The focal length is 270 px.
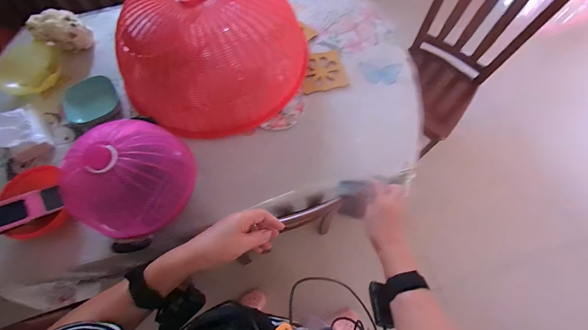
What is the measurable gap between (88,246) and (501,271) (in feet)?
7.184

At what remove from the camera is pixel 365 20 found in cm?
92.8

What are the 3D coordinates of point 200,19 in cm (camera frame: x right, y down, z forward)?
(-22.9, -35.9, 66.7)

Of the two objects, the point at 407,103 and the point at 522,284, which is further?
the point at 522,284

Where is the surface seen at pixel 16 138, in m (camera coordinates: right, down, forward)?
(-0.715, -0.068, 0.699)

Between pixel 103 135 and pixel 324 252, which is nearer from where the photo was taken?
pixel 103 135

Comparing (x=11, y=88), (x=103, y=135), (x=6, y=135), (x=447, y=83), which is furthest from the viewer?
(x=447, y=83)

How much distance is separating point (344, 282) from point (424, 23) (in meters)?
1.283

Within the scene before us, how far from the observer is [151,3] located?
685mm

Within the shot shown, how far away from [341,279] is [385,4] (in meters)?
2.352

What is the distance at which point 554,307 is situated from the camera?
4.726ft

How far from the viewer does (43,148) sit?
0.766m

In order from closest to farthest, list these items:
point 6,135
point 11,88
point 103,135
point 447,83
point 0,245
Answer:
1. point 103,135
2. point 0,245
3. point 6,135
4. point 11,88
5. point 447,83

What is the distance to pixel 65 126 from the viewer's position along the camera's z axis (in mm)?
775

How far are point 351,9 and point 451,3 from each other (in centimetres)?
50.8

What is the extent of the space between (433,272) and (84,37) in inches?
93.45

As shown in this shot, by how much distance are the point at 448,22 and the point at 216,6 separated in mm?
1041

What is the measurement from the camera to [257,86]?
0.760 m

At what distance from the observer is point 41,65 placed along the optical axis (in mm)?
846

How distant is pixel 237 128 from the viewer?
77.8 cm

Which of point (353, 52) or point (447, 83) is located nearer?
point (353, 52)

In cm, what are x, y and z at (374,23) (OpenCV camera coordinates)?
(27.5, -48.2, 92.2)

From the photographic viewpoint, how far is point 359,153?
72.7 centimetres
